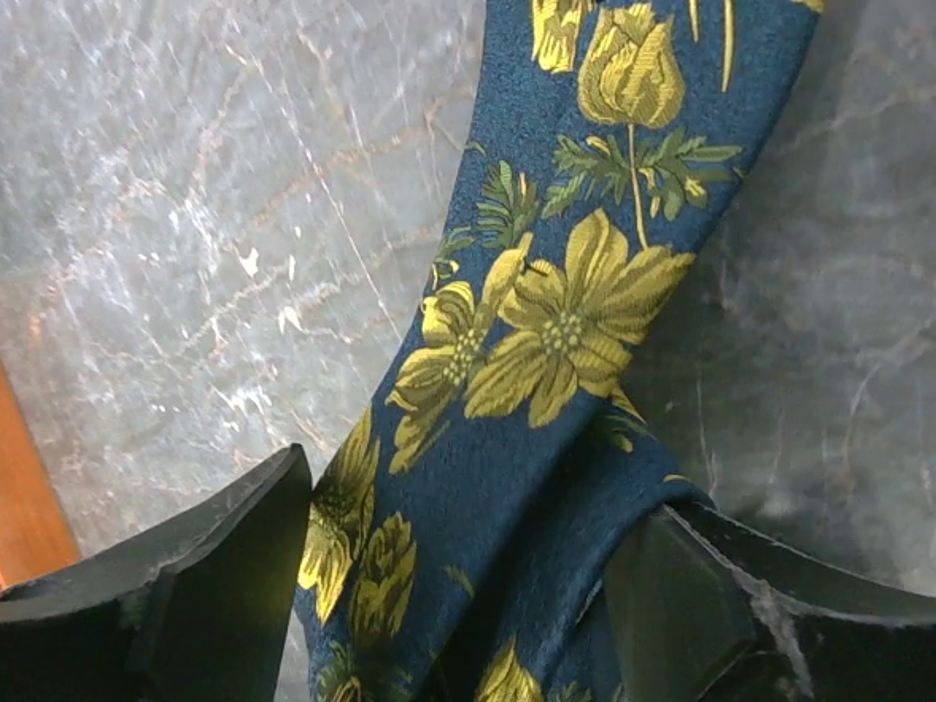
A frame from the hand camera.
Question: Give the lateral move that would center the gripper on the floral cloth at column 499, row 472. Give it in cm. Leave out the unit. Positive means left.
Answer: -1.0

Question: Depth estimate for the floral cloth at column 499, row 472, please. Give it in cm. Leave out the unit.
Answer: 12.6

